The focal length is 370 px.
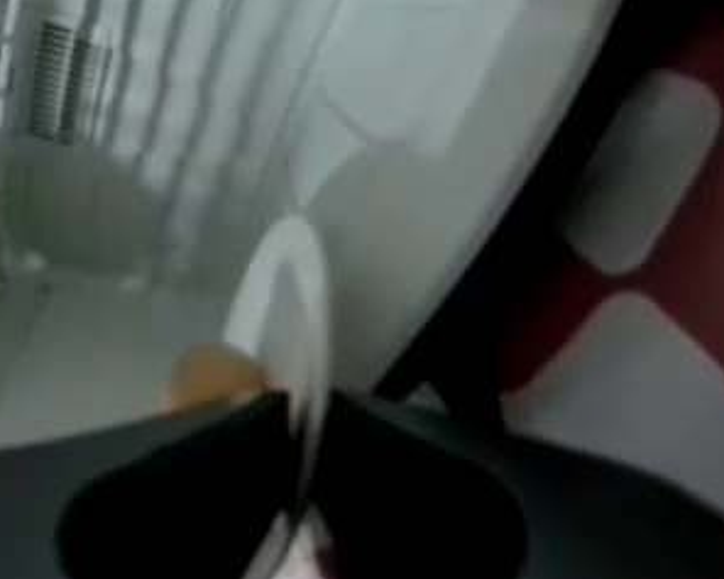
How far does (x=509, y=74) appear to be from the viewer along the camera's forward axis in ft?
0.321

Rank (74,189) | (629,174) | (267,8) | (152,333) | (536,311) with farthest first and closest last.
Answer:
(152,333)
(74,189)
(267,8)
(536,311)
(629,174)

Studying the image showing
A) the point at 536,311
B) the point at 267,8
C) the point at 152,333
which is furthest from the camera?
the point at 152,333

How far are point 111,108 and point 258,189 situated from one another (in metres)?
0.130

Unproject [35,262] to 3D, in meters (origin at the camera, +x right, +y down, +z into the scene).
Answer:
(-0.286, -0.012, 0.251)

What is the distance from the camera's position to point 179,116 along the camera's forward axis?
223 mm

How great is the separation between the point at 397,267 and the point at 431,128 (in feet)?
0.173

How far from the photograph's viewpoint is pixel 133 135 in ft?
0.722

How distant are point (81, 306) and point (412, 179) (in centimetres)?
29.0

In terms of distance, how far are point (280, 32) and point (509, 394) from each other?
0.821 feet

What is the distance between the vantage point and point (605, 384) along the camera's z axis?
0.117m

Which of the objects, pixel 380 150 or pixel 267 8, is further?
pixel 267 8

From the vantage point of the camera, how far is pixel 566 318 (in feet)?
0.433

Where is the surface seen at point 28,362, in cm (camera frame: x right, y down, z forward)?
(-23.4, 6.5, 20.4)

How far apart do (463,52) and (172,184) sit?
235 millimetres

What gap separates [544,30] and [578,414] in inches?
4.84

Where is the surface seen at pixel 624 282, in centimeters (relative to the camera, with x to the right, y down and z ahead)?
(8.8, 0.1, 11.5)

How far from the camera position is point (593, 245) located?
125mm

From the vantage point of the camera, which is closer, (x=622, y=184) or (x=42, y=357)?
(x=622, y=184)

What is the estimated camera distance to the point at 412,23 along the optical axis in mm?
136

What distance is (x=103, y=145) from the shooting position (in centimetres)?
21.6

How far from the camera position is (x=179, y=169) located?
0.819ft
